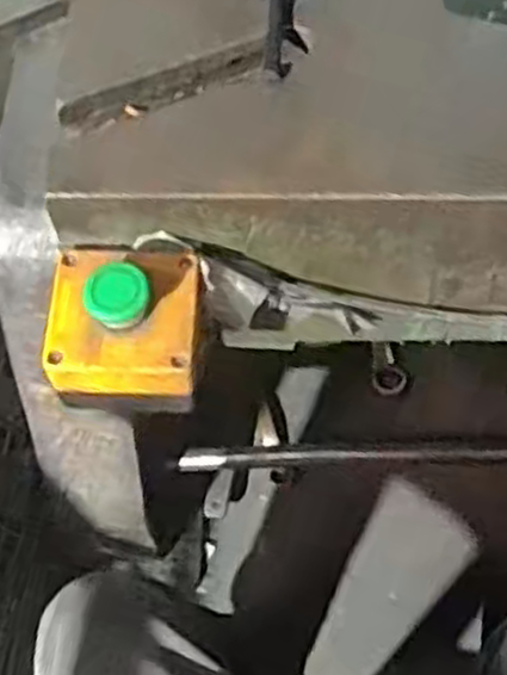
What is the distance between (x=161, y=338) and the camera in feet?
1.525

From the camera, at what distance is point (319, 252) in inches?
19.82

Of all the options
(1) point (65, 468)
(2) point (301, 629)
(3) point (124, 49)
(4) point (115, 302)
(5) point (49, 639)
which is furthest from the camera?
(2) point (301, 629)

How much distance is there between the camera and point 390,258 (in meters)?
0.510

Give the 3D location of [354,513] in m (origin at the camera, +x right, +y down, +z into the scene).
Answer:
(0.132, 0.228, 1.152)

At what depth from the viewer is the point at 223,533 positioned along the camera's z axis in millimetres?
1143

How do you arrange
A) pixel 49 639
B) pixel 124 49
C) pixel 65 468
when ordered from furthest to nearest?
pixel 65 468
pixel 49 639
pixel 124 49

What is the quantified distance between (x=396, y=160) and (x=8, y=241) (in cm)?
32.3

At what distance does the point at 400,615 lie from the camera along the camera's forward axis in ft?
3.617

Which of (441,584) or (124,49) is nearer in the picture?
(124,49)

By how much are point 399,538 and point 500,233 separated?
71.9cm

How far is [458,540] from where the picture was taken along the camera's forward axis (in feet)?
3.696

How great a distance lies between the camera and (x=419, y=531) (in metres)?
1.137

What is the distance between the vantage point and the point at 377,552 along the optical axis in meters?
1.134

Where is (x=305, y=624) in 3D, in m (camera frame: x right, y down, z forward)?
(0.065, 0.351, 1.103)

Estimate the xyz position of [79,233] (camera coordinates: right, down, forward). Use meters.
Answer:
(-0.097, -0.059, 0.488)

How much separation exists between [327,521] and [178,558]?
195mm

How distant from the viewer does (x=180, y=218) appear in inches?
18.77

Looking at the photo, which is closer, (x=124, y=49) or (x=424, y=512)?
(x=124, y=49)

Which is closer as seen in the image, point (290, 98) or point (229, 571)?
point (290, 98)

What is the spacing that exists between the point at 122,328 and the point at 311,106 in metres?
0.158

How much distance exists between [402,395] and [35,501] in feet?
1.627

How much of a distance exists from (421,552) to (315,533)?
137mm
